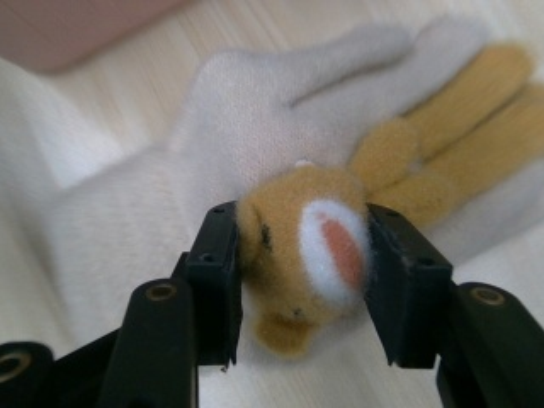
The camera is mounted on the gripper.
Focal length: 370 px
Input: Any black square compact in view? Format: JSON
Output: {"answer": false}
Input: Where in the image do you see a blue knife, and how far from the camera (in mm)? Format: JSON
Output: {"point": null, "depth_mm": null}
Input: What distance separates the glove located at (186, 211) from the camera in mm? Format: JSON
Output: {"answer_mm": 144}
